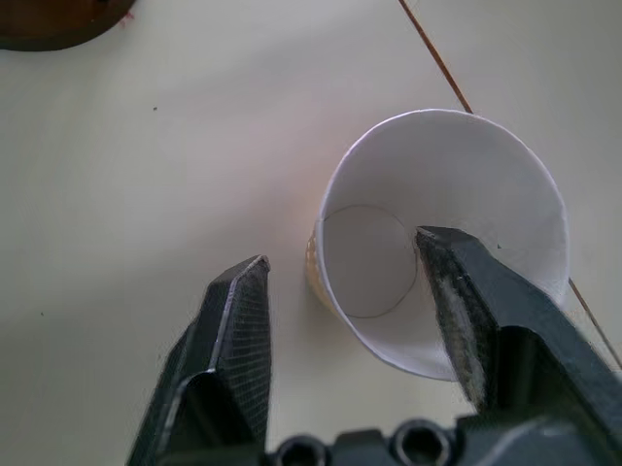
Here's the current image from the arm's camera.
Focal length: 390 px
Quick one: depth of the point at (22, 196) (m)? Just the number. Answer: 0.163
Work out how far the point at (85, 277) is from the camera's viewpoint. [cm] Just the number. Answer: 16.4
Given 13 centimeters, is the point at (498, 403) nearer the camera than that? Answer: yes
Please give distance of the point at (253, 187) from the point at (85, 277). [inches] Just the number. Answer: 3.3
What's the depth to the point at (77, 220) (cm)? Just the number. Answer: 16.6
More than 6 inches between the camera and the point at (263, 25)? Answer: yes
